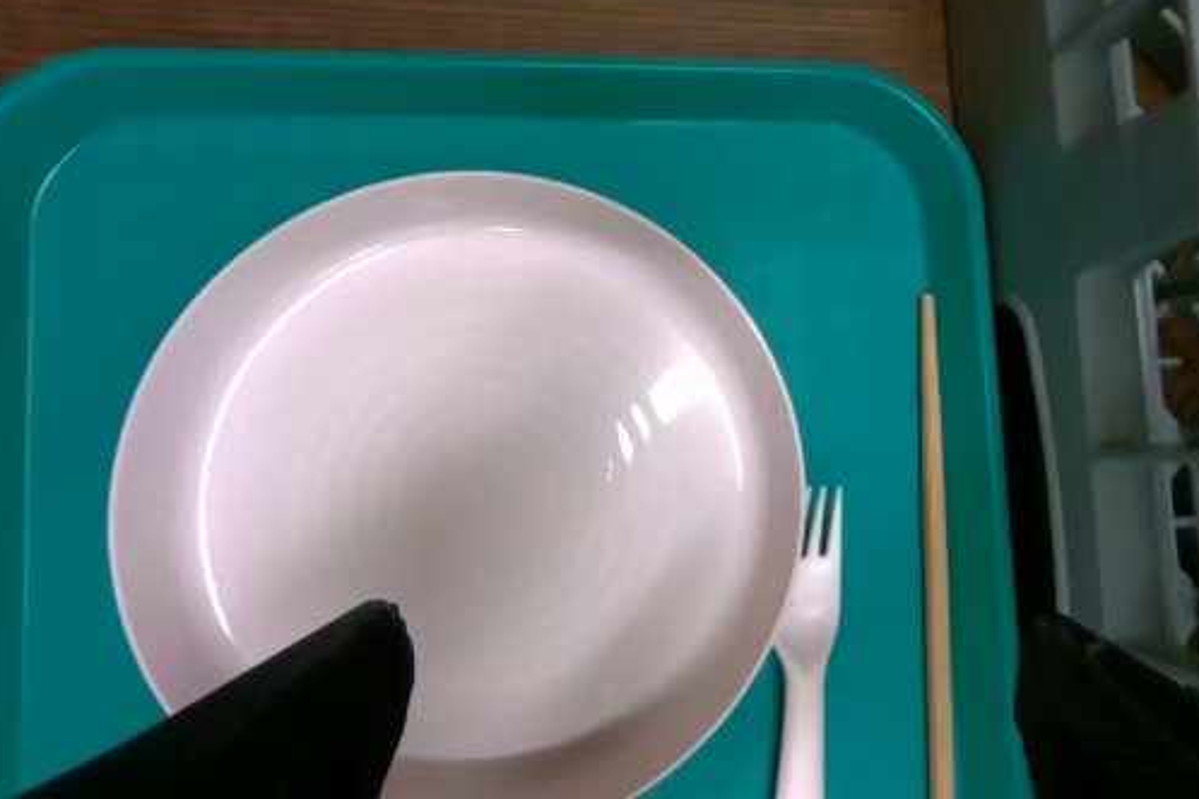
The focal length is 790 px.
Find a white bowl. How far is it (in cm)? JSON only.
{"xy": [461, 417], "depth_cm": 23.3}
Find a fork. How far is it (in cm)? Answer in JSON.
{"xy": [807, 619], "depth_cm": 24.0}
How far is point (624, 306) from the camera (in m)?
0.24
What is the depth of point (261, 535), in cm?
22.0
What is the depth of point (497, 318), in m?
0.23
